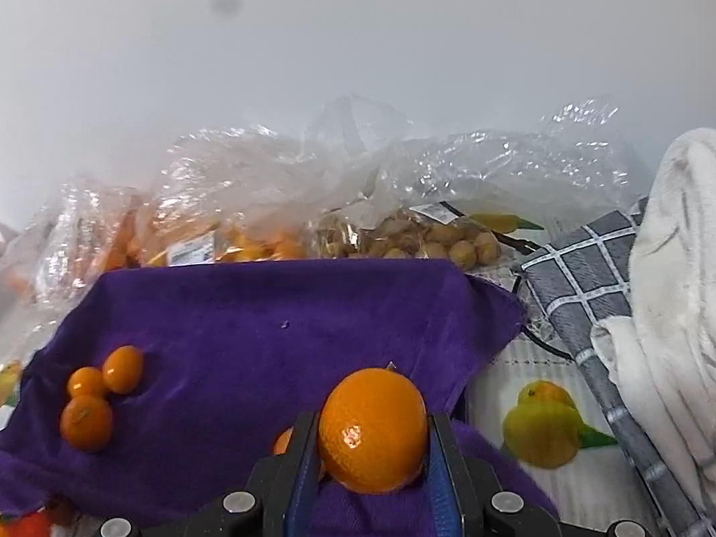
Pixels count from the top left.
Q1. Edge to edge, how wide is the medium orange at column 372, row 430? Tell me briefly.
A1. About 3.1 cm, judging by the image.

